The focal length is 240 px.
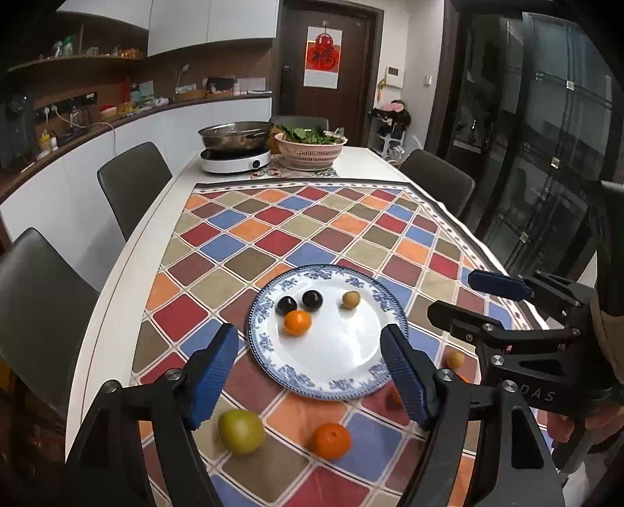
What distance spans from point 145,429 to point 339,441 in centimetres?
21.8

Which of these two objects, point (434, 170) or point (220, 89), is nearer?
point (434, 170)

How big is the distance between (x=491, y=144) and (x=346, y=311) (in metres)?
1.610

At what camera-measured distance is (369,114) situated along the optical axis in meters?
1.913

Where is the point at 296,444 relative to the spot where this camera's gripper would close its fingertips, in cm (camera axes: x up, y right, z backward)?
(-15.1, -1.3, -6.9)

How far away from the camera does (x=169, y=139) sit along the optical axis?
1.454m

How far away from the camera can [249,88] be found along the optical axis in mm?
1549

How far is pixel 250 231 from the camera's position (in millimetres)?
474

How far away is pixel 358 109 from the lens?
2.000 meters

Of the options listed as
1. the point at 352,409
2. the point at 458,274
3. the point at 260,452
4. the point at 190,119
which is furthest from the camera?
the point at 190,119

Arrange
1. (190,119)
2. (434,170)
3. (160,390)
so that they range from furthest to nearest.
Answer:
(190,119) → (434,170) → (160,390)

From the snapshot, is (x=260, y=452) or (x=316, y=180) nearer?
(x=260, y=452)

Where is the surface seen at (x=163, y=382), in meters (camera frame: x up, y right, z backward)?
(-0.046, -0.056, -0.072)

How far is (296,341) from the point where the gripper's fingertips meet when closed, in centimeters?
17.6

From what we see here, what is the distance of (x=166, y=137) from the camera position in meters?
1.431

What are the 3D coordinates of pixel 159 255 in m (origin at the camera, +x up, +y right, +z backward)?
(0.019, -0.292, -0.401)

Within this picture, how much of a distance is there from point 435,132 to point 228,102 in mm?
1626

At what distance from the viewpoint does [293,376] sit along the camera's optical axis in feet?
0.822

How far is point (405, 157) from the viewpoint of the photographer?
6.051 ft

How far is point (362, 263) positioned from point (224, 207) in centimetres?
35.5

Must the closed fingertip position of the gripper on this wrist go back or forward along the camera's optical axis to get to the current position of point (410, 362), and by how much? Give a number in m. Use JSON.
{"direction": "back", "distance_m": 0.044}

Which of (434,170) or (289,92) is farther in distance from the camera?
(289,92)

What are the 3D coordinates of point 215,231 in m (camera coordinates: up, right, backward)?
(0.070, -0.194, -0.470)

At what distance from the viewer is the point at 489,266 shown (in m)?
0.451

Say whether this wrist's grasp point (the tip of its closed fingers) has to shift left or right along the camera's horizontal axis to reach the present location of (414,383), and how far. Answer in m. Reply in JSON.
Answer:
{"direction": "right", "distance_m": 0.040}

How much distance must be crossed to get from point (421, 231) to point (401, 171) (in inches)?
19.63

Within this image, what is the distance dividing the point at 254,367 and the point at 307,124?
1275mm
